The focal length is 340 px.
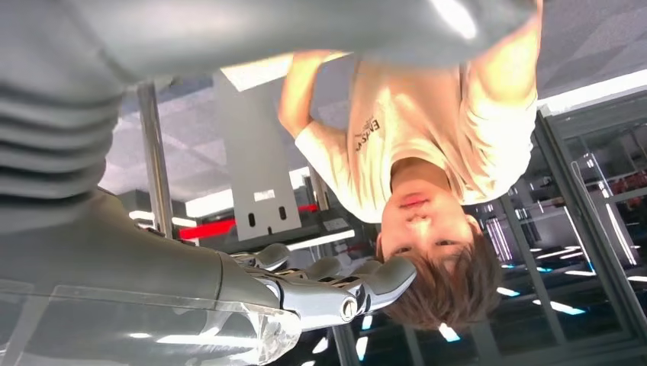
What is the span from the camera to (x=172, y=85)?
1.606 meters

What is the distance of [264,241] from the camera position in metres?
1.002

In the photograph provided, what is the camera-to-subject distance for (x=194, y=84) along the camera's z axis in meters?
1.627
